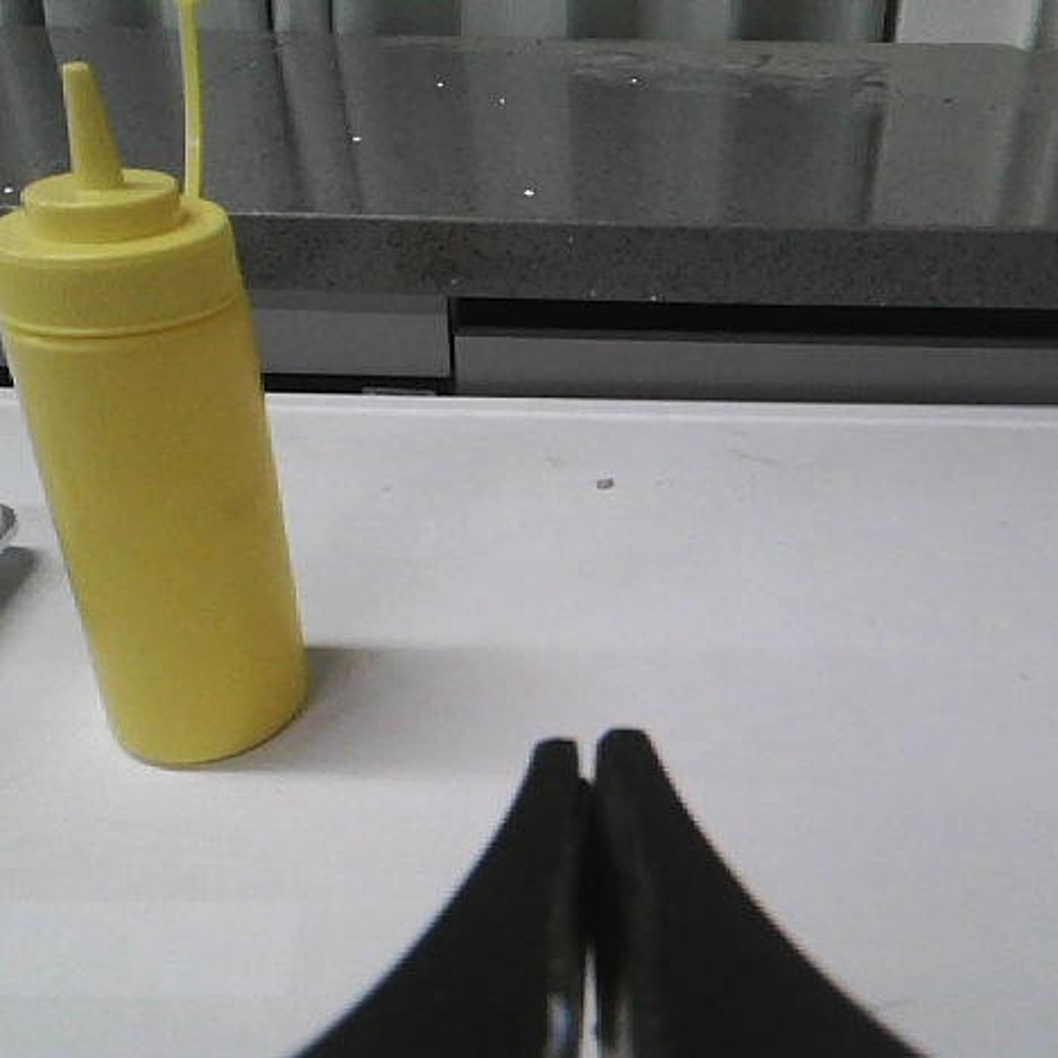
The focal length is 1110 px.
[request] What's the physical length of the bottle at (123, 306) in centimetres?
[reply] 19.8
